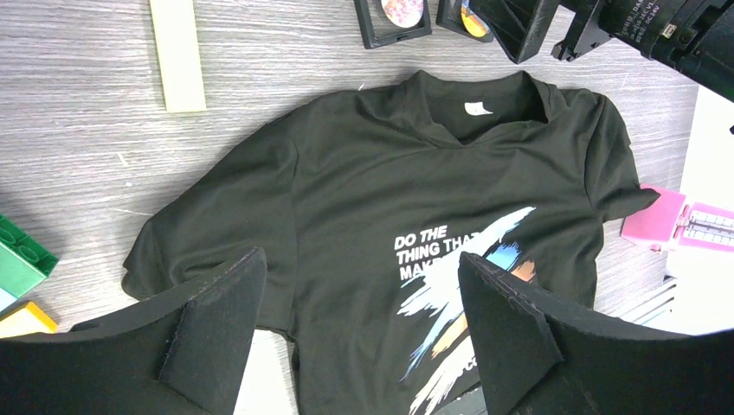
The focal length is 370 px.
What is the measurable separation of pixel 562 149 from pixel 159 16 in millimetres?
454

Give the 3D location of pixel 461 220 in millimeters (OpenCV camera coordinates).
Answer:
(104, 13, 412)

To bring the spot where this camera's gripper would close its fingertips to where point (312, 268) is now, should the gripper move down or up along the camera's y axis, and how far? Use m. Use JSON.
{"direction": "down", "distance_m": 0.035}

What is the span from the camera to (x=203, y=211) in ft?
0.85

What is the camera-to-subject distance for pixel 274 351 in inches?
13.55

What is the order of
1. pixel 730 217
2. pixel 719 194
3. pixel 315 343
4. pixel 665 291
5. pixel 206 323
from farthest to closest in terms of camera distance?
pixel 665 291 → pixel 719 194 → pixel 730 217 → pixel 315 343 → pixel 206 323

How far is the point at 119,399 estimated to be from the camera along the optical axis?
0.06 m

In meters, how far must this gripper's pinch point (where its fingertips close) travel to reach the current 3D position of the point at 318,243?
0.19

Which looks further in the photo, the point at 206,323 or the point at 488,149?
the point at 488,149

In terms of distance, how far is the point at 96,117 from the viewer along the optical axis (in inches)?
9.59

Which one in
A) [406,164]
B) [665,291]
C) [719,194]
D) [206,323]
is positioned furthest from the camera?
[665,291]

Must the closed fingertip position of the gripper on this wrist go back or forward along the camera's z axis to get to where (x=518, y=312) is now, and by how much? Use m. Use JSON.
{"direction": "back", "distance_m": 0.059}

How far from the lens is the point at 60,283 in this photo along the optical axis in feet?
0.83

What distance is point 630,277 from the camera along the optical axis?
66.2 cm

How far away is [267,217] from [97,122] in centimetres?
12.9

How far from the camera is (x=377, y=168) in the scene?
13.88 inches

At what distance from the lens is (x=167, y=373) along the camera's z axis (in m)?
0.08

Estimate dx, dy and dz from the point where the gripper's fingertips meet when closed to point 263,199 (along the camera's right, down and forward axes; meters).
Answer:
(-0.077, -0.026, 0.140)

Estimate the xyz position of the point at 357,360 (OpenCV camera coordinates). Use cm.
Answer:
(-1.0, 14.8, 36.4)

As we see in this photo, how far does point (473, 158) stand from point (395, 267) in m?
0.15

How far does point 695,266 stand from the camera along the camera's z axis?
0.73 m

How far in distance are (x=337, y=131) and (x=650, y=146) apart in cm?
55.9

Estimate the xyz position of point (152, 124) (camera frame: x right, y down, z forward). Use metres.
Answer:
(-0.150, -0.059, 0.260)

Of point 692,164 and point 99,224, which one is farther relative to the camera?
point 692,164

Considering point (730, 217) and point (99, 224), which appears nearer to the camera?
point (99, 224)

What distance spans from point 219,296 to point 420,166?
0.978 feet

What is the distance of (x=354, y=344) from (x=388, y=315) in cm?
4.5
